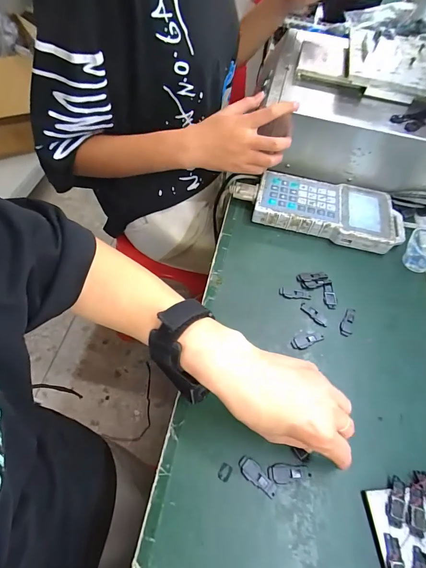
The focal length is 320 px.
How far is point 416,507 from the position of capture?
0.941ft

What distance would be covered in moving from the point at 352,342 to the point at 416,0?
2.650ft

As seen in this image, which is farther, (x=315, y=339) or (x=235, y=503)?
(x=315, y=339)

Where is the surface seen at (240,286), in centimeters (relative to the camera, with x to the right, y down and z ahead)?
(3.6, 0.3, 41.7)

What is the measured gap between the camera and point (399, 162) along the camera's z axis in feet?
1.513

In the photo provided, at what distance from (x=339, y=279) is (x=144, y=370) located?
2.598 feet

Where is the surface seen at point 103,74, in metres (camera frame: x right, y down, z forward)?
(-0.142, -0.273, 0.410)

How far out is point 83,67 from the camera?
39.9 centimetres

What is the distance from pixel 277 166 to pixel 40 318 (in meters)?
0.411

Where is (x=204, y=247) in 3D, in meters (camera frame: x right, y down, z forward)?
(-0.018, -0.077, 0.665)

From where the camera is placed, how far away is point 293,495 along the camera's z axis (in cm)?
29.3

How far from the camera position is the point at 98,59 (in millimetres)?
392

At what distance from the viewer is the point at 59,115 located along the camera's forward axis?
436mm

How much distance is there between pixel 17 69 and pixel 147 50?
81.3cm

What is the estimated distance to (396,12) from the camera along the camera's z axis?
710 millimetres

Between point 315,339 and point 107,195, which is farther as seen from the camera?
point 107,195

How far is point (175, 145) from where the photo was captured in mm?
464

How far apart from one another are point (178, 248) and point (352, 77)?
40.5 cm

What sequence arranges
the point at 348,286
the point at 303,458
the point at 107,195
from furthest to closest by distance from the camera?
the point at 107,195 > the point at 348,286 > the point at 303,458

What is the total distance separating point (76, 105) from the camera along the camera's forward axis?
428 millimetres

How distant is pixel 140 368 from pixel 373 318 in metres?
0.821

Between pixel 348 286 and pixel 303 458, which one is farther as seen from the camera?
pixel 348 286

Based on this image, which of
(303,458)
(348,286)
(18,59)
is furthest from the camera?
(18,59)
